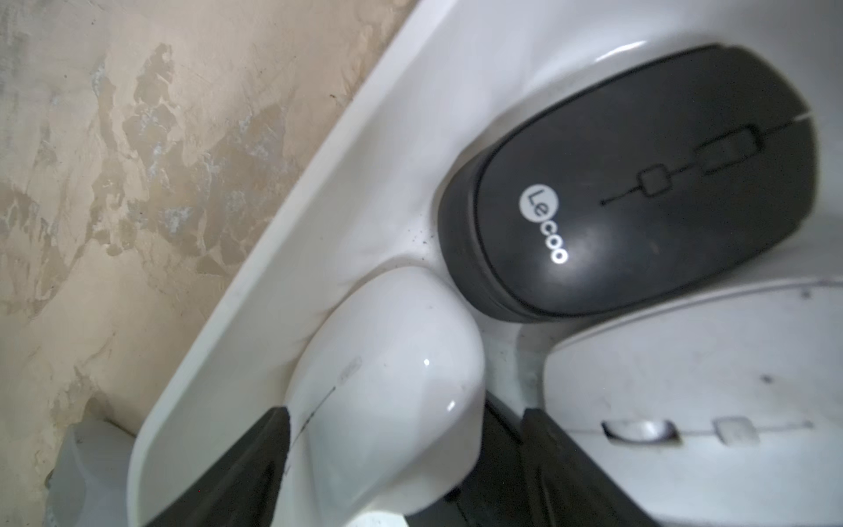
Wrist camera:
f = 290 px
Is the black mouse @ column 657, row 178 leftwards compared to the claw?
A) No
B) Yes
A
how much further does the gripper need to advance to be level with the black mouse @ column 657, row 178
0.9 centimetres
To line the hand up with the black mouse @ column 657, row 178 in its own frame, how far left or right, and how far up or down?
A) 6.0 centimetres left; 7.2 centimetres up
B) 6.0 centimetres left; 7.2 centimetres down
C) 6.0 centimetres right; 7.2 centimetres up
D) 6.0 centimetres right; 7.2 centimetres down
C
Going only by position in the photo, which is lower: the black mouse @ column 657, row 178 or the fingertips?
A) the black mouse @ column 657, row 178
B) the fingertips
B
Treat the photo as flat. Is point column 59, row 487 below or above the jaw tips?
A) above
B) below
B
